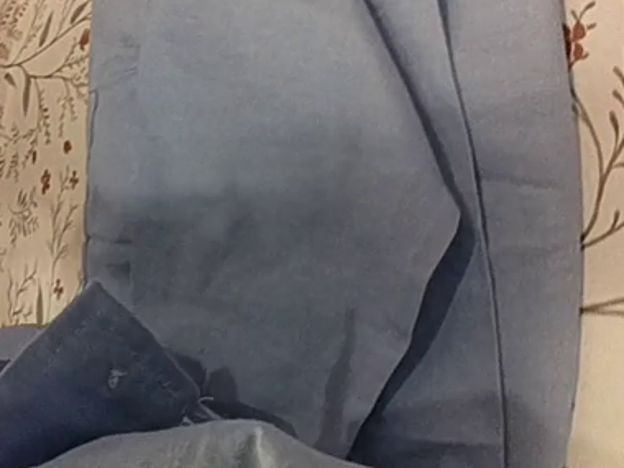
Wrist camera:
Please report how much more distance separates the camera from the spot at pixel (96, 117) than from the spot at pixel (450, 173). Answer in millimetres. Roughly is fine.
My estimate is 136 mm.

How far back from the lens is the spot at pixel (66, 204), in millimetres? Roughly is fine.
About 344 mm.

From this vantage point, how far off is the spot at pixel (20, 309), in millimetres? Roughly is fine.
It's roughly 393 mm from the lens.

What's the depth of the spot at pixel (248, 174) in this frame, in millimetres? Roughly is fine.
Depth: 229 mm.

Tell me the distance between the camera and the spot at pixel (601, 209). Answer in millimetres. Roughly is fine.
It's about 150 mm away.

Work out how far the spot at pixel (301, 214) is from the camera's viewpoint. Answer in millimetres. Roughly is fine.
Looks like 213 mm.

